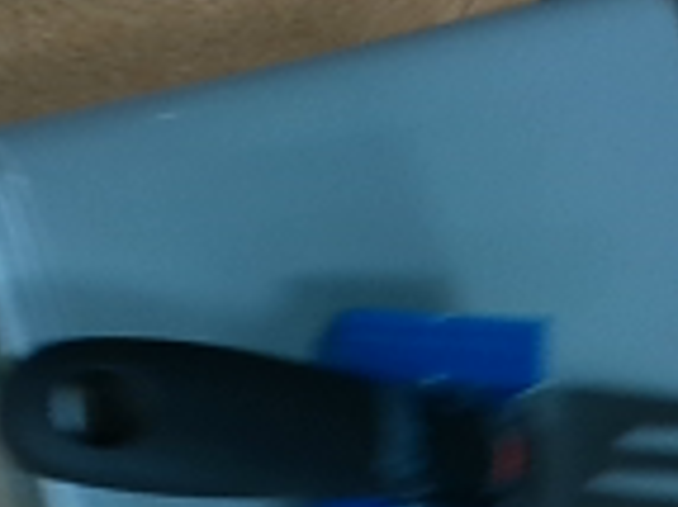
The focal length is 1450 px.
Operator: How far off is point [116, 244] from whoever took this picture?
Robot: 29.2 cm
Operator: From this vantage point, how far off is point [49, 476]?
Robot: 22.1 cm
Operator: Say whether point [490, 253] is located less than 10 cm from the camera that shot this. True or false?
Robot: false
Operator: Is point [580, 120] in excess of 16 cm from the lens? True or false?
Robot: true
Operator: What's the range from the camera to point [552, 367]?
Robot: 33.1 cm
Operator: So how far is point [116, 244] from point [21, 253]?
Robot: 1.9 cm
